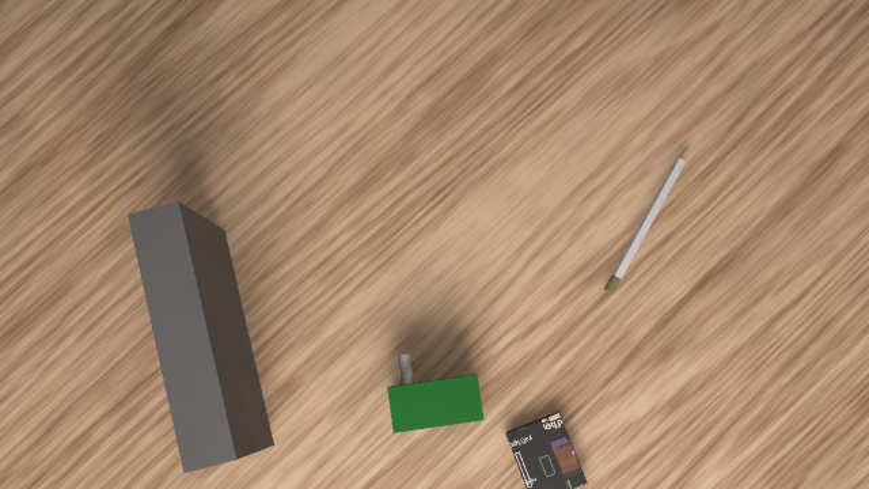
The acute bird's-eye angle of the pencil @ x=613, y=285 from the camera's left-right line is 60°.
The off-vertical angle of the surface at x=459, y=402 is 90°.
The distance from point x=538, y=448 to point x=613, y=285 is 13.8 centimeters.
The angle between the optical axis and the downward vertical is 8°.
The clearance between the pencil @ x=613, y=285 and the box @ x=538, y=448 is 10.0 centimeters.
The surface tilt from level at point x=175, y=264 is 0°.
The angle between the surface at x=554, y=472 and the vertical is 90°.
